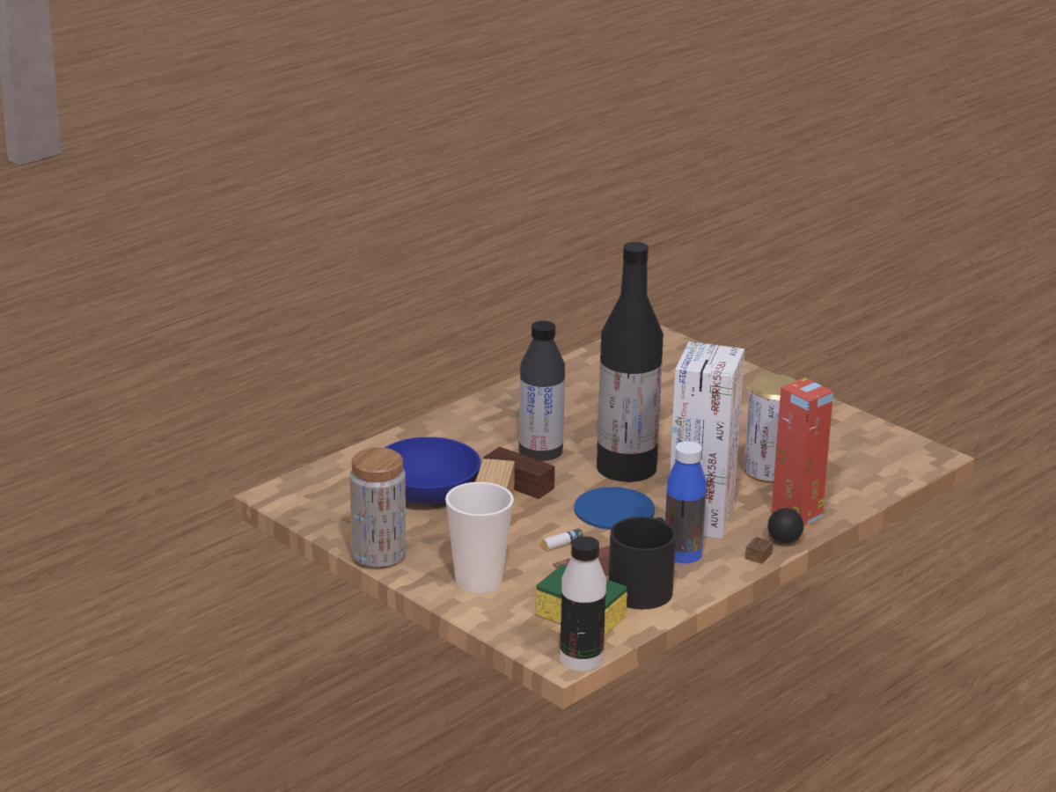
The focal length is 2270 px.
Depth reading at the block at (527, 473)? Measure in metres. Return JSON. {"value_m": 2.77}
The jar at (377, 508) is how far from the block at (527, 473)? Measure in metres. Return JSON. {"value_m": 0.26}
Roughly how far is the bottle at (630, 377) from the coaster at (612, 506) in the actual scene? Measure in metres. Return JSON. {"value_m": 0.16}
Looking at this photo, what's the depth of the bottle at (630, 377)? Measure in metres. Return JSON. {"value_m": 2.75}
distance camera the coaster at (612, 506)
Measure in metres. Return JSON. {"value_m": 2.75}
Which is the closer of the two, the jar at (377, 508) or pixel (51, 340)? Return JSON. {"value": "jar at (377, 508)"}
